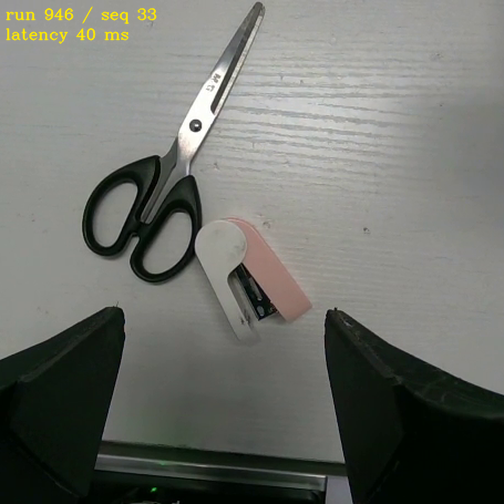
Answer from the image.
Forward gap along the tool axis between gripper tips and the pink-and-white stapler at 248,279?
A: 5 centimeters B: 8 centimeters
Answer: A
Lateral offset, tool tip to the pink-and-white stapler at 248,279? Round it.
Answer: 1 centimeter to the right
